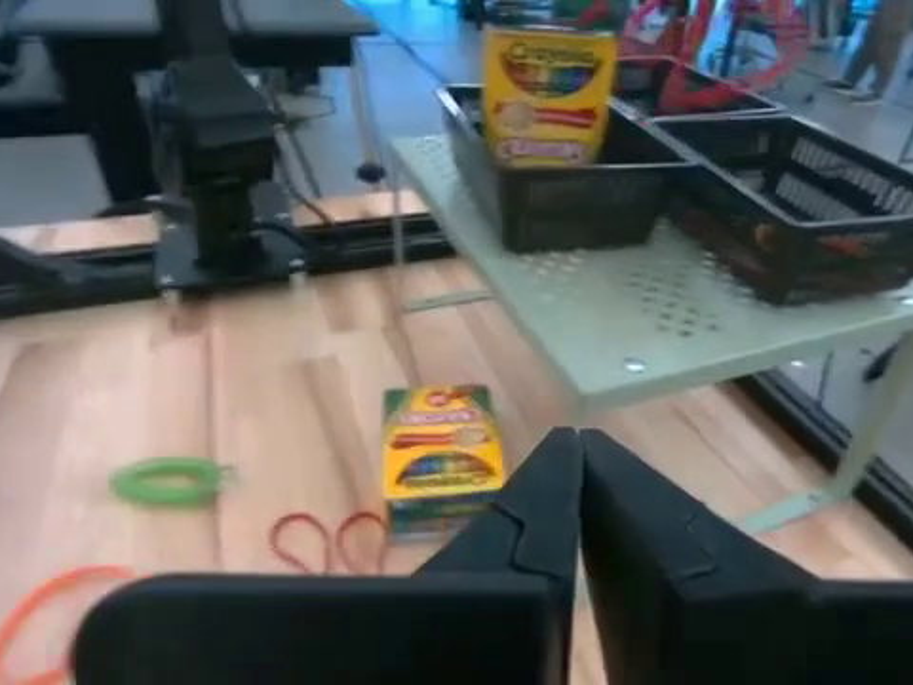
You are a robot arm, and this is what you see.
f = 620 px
<question>Grasp planning: width of the box at (x=446, y=476)? (in centimetres) Round it.</question>
<answer>around 7 centimeters</answer>
<question>From the camera, how far is the box at (x=446, y=476)? (in centimetres) Round it.</question>
<answer>around 37 centimeters</answer>
